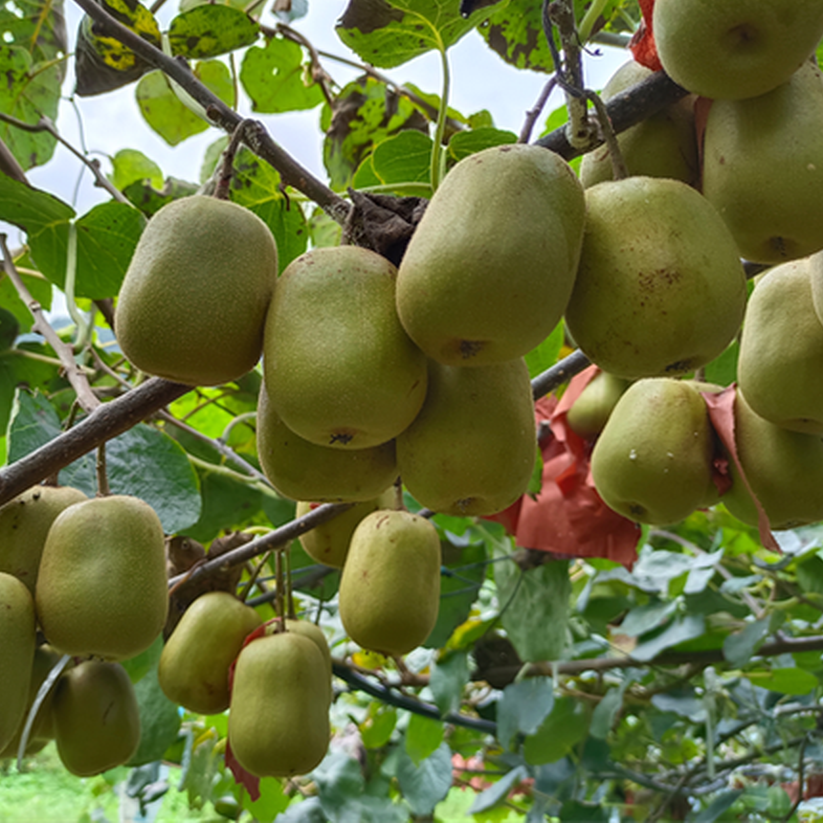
A grasp on the fruit stem at (441, 121) requires a jaw opening of about 3 millimetres.
At full length, the fruit stem at (441, 121) measures close to 46 millimetres.
Looking through the camera, the fruit stem at (441, 121) is about 366 millimetres away.
